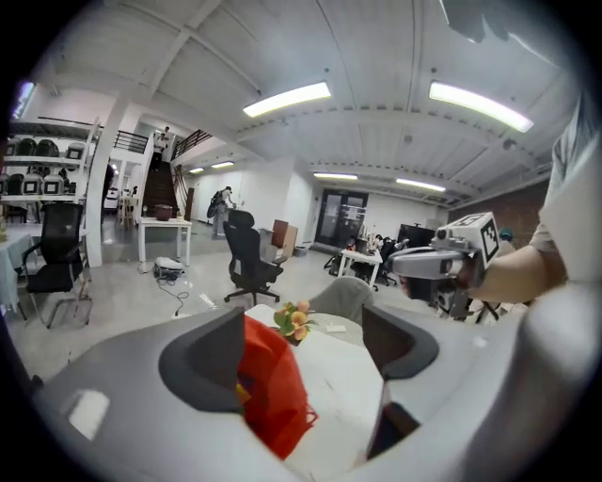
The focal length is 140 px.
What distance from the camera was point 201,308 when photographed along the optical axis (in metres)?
1.272

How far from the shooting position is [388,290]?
279.5cm

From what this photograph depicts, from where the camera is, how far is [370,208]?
4.610 m

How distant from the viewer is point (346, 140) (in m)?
2.527

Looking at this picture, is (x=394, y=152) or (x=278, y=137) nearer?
(x=394, y=152)

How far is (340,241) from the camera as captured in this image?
5165mm

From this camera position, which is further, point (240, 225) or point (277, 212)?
point (277, 212)

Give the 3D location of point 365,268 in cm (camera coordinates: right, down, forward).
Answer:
(117.8, 58.5, 258.7)

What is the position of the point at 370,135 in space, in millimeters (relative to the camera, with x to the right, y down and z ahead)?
(1211, -1917, 2138)

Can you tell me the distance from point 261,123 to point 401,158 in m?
3.075

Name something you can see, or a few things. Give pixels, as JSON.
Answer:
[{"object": "red container", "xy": [274, 394]}]

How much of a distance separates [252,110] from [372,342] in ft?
7.845

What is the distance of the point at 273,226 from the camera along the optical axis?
3758 millimetres

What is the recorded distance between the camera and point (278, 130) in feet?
7.453

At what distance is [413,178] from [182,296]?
5128mm

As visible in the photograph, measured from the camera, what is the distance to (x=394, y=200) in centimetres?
426.4

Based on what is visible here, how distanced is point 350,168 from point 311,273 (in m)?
3.049

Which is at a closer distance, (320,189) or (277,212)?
(277,212)
